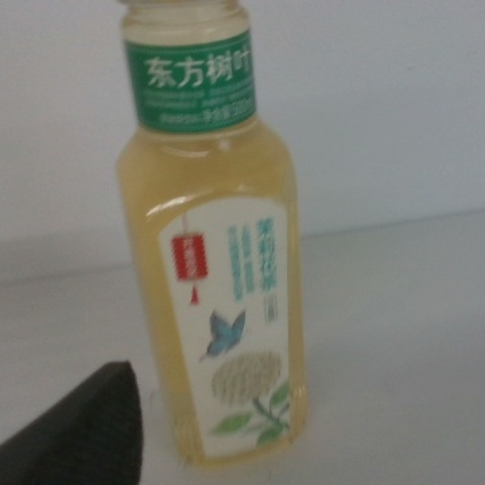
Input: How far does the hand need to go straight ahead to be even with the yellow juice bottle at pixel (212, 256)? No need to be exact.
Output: About 9 cm.
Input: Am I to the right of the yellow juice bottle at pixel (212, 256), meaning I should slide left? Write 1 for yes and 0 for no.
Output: 1
